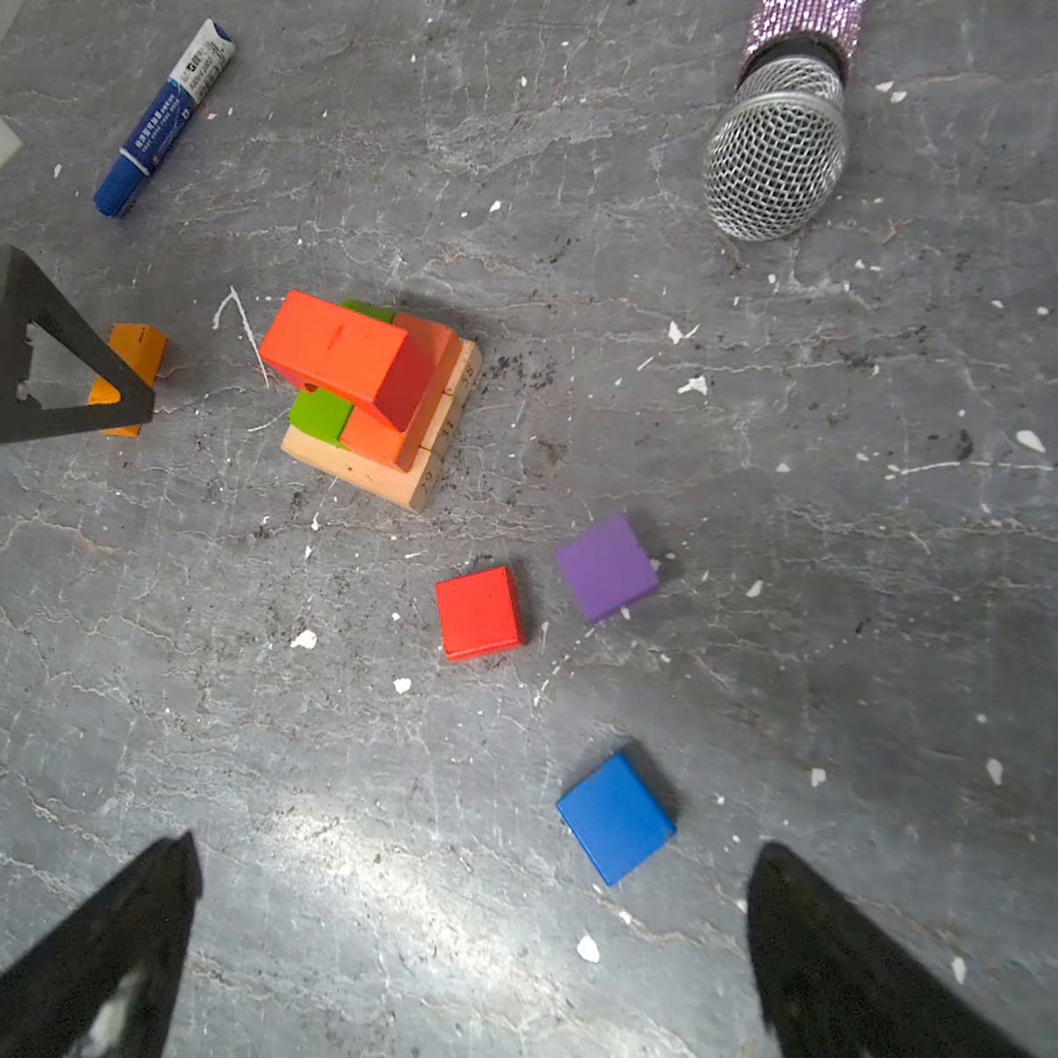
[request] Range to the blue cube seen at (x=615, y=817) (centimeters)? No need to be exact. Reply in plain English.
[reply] The camera sees the blue cube seen at (x=615, y=817) at a depth of 20 centimeters.
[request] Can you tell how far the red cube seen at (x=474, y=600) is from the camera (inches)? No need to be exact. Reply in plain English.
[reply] The red cube seen at (x=474, y=600) lies at roughly 9 inches from the camera.
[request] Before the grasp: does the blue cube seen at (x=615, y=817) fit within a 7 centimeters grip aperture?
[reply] yes
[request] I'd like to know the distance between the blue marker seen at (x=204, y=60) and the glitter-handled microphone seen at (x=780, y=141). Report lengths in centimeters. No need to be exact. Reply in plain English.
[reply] distance from the blue marker seen at (x=204, y=60) to the glitter-handled microphone seen at (x=780, y=141) is roughly 35 centimeters
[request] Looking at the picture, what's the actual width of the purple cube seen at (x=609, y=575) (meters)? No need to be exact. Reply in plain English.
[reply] In reality, the purple cube seen at (x=609, y=575) is 0.03 meters wide.
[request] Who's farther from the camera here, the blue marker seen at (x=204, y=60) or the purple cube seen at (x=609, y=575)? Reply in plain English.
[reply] In terms of distance to the camera, between the blue marker seen at (x=204, y=60) and the purple cube seen at (x=609, y=575) the larger belongs to the blue marker.
